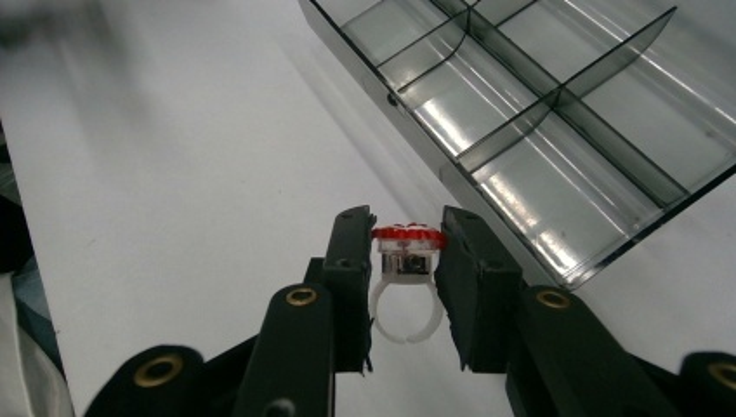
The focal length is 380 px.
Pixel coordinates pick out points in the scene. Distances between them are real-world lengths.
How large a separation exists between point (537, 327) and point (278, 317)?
41mm

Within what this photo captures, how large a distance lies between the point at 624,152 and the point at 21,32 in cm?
40.1

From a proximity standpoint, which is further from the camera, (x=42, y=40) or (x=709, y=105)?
(x=42, y=40)

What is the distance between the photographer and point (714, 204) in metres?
0.149

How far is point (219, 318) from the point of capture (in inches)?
6.82

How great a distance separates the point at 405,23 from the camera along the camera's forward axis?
210 mm

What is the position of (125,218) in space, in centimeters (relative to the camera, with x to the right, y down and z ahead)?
(-13.1, 0.5, 20.4)

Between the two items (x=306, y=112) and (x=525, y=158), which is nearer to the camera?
(x=525, y=158)

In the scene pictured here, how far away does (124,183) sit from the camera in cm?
21.2

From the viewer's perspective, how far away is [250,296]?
17.4cm

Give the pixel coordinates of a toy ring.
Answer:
(405, 261)

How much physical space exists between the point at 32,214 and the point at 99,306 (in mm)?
81

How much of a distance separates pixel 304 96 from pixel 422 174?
82mm

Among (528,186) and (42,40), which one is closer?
(528,186)

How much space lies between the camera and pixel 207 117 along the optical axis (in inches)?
8.55

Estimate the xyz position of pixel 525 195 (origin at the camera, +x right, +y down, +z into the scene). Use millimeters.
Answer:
(69, -6, 164)

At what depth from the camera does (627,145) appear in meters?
0.154

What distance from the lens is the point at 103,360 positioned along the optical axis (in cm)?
17.7
